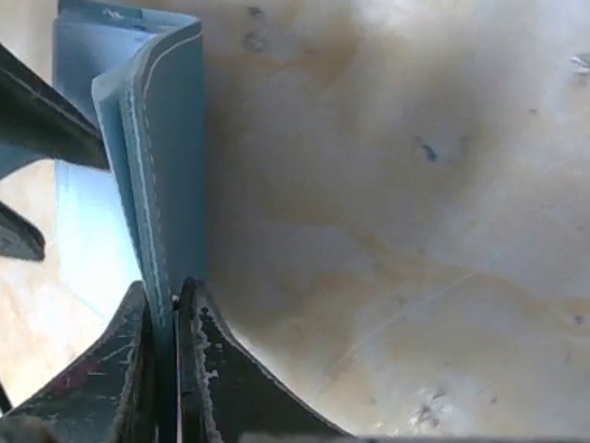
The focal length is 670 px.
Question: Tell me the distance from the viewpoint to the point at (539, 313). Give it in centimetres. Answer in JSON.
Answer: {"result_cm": 13.9}

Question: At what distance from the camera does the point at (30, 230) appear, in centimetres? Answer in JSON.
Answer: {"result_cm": 16.6}

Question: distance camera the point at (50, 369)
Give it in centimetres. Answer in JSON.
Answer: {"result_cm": 31.1}

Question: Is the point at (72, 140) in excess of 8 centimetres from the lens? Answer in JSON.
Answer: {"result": true}

